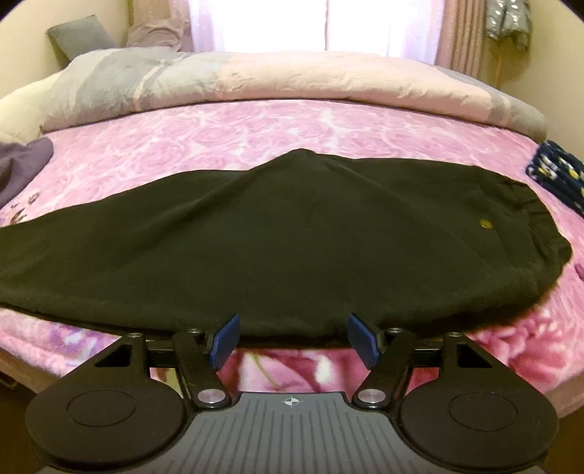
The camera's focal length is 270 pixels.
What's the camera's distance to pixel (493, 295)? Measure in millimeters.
174 millimeters.
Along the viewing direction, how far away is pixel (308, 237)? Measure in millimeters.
247 millimeters.
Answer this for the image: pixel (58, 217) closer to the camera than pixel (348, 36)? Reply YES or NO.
YES.
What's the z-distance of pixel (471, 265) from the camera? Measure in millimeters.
205 millimeters.
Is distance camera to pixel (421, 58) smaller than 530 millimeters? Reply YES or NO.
NO.
